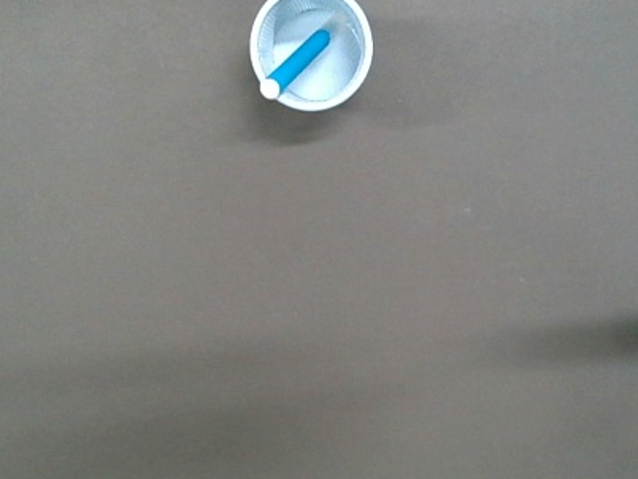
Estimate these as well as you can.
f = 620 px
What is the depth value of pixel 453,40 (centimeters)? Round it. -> About 55 cm.
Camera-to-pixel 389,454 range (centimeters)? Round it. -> About 63 cm.
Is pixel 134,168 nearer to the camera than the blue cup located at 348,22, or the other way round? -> The blue cup located at 348,22.
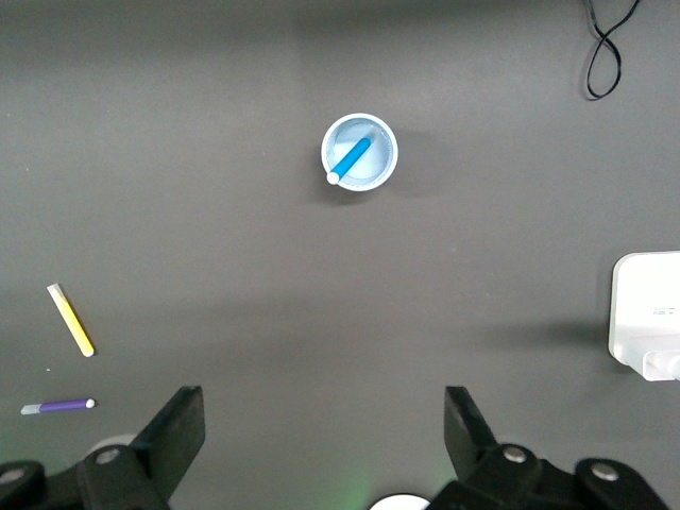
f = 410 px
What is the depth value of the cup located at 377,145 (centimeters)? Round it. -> About 56 cm.
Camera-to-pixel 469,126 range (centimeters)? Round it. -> About 56 cm.
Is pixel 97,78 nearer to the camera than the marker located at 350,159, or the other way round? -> The marker located at 350,159.
